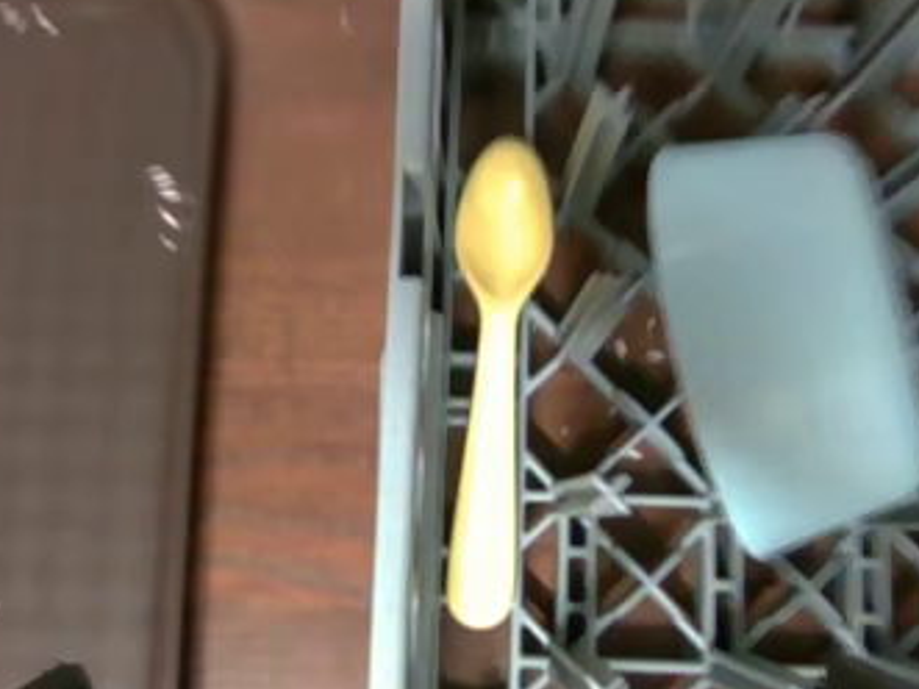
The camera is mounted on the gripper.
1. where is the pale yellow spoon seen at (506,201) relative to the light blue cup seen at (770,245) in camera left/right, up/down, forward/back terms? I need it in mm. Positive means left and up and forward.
(56, 30, 85)
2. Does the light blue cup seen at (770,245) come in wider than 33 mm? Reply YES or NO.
YES
